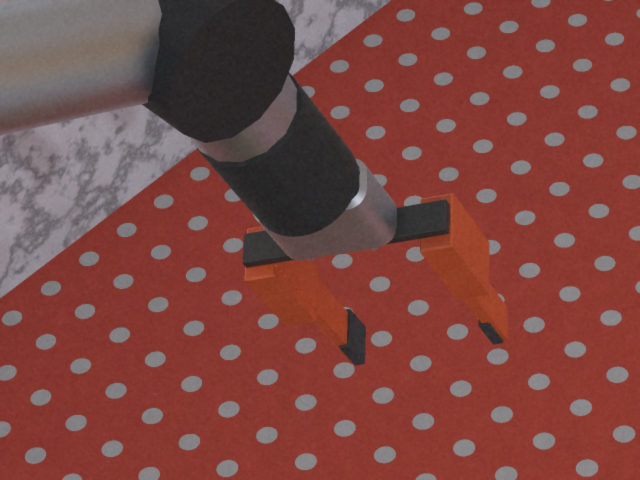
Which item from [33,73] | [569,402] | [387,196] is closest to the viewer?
[33,73]

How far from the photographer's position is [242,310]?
1817 mm

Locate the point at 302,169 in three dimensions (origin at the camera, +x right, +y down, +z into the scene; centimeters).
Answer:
(-0.8, -3.3, 124.4)

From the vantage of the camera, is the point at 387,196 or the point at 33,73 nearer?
the point at 33,73

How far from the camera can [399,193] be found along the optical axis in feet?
6.164

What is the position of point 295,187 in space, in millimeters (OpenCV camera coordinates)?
(-11, -24, 1250)

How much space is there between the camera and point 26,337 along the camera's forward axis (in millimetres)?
1825

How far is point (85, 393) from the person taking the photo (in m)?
1.782

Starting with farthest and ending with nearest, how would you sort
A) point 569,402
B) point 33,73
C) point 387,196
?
point 569,402 → point 387,196 → point 33,73

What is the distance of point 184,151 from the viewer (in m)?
1.930

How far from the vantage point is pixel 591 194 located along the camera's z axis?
1.854 m

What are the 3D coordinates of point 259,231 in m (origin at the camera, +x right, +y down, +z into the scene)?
(-0.030, -0.004, 1.357)

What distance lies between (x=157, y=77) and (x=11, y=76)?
76 mm

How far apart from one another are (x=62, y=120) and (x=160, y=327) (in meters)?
0.690

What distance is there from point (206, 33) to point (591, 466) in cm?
63.0

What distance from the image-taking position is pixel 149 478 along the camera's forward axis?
1722 millimetres

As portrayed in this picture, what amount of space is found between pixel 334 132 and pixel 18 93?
0.710ft

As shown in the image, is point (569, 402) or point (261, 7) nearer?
point (261, 7)

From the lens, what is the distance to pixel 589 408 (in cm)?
171.6

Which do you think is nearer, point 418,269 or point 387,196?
point 387,196

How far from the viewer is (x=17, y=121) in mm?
1108

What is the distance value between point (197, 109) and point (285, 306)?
0.790ft

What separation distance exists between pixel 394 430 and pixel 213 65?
614 mm
